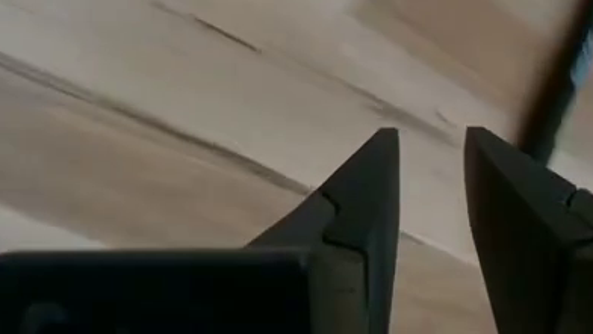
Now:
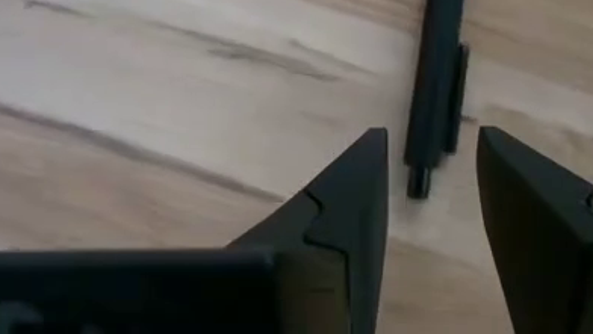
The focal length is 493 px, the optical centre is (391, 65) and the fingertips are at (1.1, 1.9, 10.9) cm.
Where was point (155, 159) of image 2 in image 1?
[296, 188]
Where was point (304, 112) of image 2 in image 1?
[435, 171]
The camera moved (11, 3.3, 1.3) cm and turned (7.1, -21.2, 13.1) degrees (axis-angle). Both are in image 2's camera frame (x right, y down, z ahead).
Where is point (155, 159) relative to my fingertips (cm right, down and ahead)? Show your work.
In image 1: (296, 188)
Lens distortion: small
With the camera's turn undone = (296, 188) rotated by (-7.1, 21.2, -13.1) degrees = (519, 255)
Disparity in x = 519 - 155 = 364 px
Pixels from centre = 519 - 391 = 128 px
Depth = (focal length × move right - pixels from centre × move ahead) / disparity = (493 × 11 - 128 × 1.3) / 364 = (5423 - 166.4) / 364 = 5256.6 / 364 = 14.4 cm
Right of the camera = (x - centre x) × depth / focal length = (155 - 391) × 14.4 / 493 = -6.9 cm
Down from the camera = (y - centre y) × depth / focal length = (159 - 65) × 14.4 / 493 = 2.7 cm
From the fingertips = (right, down, depth) - fingertips = (-6.9, 2.7, 14.4) - (1.1, 1.9, 10.9) = (-8.0, 0.8, 3.5) cm
Between the fingers? no
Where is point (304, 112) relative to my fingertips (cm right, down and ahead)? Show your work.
In image 1: (435, 171)
Lens distortion: small
With the camera's turn undone = (435, 171) rotated by (-7.1, 21.2, -13.1) degrees = (675, 217)
Disparity in x = 675 - 304 = 371 px
Pixels from centre = 675 - 391 = 284 px
Depth = (focal length × move right - pixels from centre × move ahead) / disparity = (493 × 11 - 284 × 1.3) / 371 = (5423 - 369.2) / 371 = 5053.8 / 371 = 13.6 cm
Right of the camera = (x - centre x) × depth / focal length = (304 - 391) × 13.6 / 493 = -2.4 cm
Down from the camera = (y - centre y) × depth / focal length = (112 - 65) × 13.6 / 493 = 1.3 cm
From the fingertips = (right, down, depth) - fingertips = (-2.4, 1.3, 13.6) - (1.1, 1.9, 10.9) = (-3.5, -0.6, 2.7) cm
Between the fingers? no
